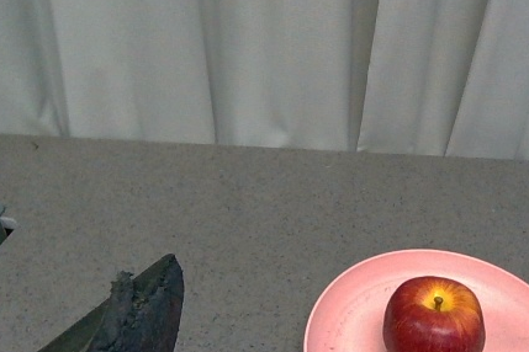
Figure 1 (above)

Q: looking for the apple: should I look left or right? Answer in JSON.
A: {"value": "right"}
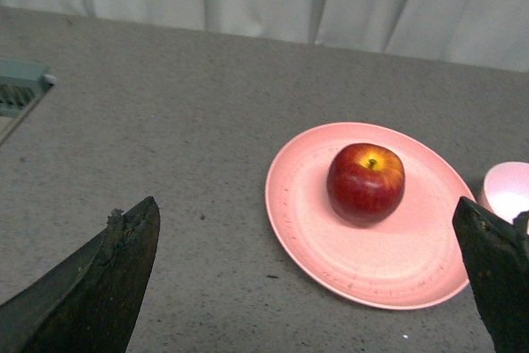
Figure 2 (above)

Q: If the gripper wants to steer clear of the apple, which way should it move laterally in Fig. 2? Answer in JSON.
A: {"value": "left"}
